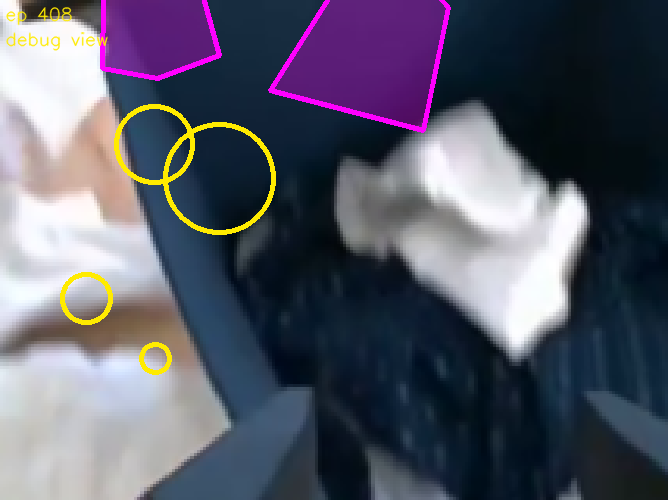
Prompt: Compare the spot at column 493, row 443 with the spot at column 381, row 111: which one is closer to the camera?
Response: spot at column 493, row 443

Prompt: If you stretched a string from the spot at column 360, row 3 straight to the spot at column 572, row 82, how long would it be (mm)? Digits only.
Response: 144

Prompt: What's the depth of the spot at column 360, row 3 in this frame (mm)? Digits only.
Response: 415

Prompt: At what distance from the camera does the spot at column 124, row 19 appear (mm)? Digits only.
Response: 360

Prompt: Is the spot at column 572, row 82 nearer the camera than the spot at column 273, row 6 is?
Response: no

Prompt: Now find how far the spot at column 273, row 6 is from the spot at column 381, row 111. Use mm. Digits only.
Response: 99

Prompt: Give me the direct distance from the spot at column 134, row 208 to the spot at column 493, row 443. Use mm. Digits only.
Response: 361

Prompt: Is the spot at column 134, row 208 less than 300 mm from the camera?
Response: no

